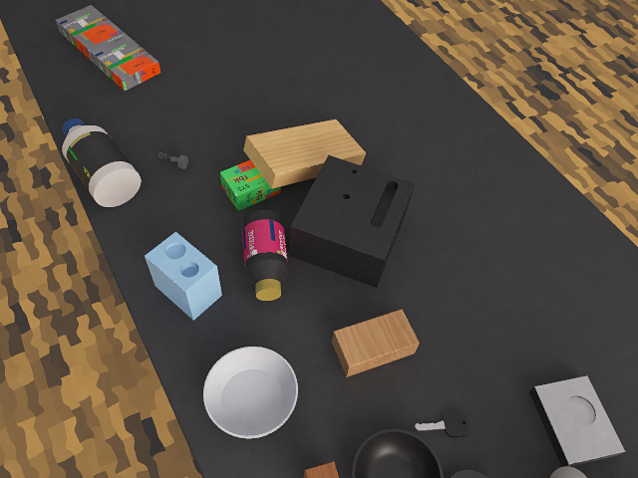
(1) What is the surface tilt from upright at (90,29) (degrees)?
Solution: 90°.
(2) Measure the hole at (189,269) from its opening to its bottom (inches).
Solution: 0.4 inches.
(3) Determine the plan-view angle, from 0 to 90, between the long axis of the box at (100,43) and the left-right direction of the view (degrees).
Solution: 46°.
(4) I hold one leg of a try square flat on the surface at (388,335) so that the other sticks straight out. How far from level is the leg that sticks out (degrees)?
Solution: 90°.
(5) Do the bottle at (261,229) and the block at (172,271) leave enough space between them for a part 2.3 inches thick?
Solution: No.
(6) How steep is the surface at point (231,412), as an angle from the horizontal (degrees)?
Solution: 1°.
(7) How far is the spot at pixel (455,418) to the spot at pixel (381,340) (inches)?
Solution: 4.6 inches.
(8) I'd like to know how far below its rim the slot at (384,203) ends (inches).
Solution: 0.4 inches.
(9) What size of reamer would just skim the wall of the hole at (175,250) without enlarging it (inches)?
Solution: 0.9 inches.
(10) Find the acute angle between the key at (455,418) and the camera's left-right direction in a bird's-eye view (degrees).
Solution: 5°.
